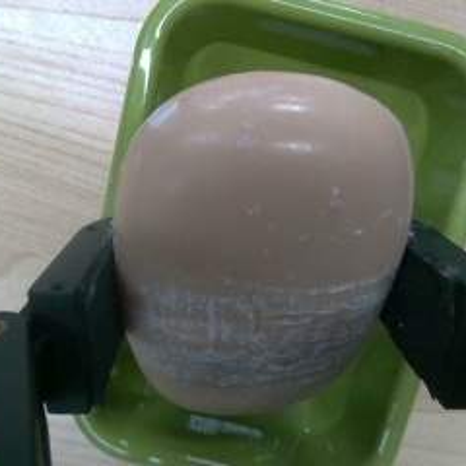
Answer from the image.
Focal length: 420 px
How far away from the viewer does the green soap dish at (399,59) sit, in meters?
0.102
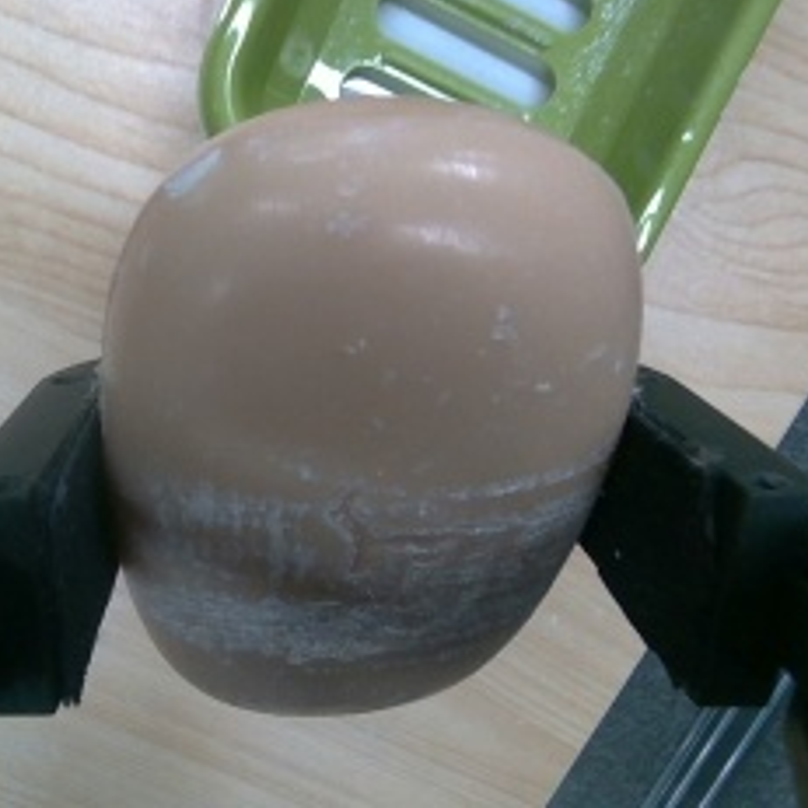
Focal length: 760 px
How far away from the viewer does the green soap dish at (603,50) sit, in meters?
0.166
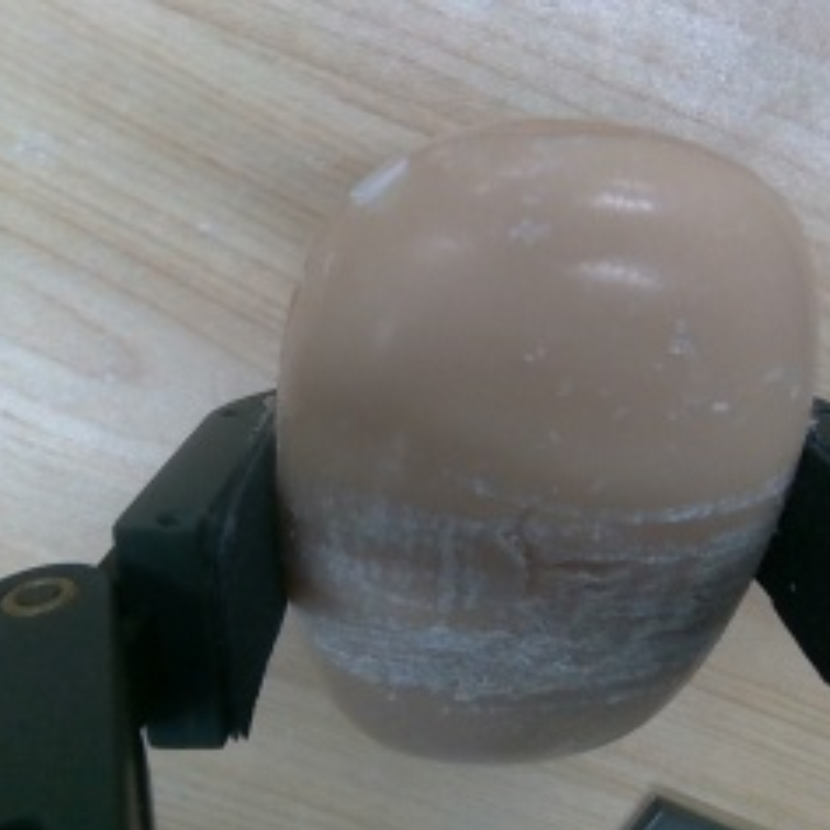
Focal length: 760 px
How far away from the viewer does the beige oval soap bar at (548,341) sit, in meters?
0.070
